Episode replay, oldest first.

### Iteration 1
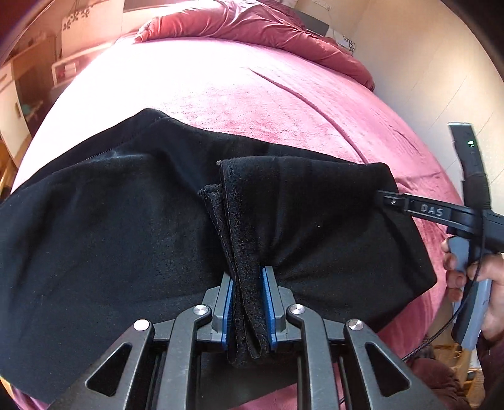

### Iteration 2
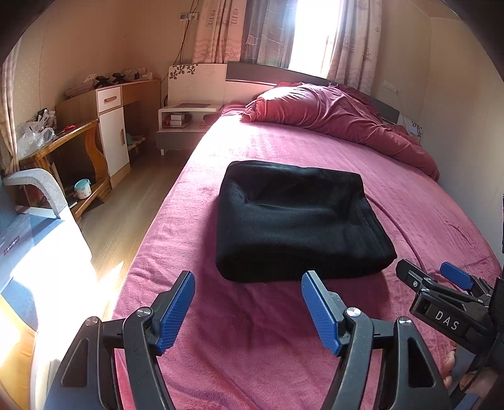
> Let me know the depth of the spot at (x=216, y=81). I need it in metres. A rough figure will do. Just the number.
1.47
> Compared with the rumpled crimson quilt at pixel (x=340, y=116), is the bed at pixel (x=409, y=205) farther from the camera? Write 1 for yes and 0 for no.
0
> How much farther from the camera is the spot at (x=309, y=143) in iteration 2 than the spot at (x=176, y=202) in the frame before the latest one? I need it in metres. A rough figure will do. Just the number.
0.63
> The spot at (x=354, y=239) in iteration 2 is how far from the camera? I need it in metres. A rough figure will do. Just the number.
0.27
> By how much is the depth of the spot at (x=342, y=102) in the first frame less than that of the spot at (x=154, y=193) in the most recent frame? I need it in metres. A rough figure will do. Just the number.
0.78
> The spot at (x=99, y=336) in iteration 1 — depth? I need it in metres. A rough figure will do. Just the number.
0.10
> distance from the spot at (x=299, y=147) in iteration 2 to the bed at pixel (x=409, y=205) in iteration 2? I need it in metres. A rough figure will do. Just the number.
0.49
